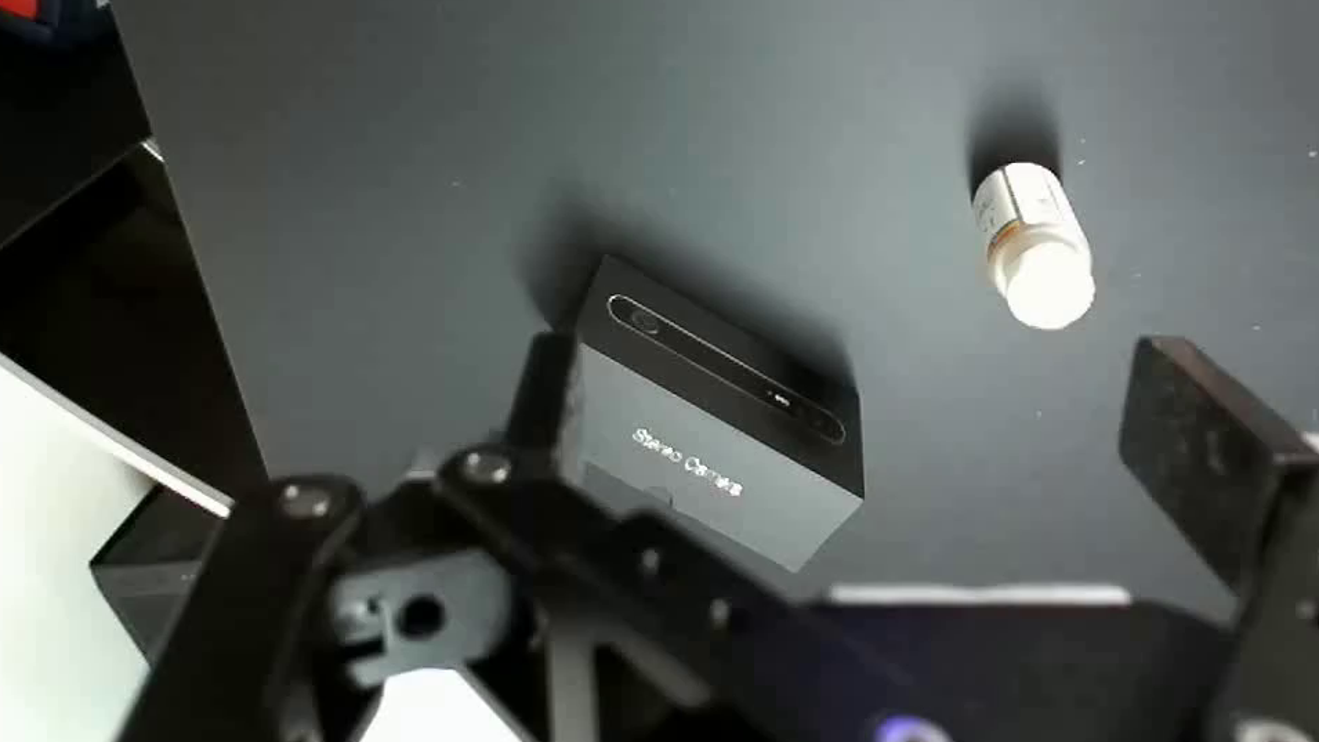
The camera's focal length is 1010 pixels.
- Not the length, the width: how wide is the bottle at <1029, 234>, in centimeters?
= 5.1
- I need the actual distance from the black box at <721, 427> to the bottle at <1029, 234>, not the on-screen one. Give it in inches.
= 8.0
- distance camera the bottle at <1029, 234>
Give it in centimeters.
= 52.0
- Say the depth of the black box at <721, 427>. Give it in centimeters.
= 59.4
